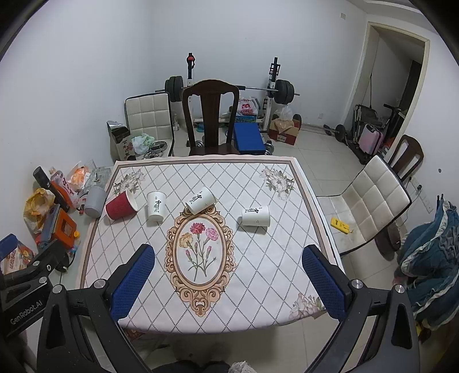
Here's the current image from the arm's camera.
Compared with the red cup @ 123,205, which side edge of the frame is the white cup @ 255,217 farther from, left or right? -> left
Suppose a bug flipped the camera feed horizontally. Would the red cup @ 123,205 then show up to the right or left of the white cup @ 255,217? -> right
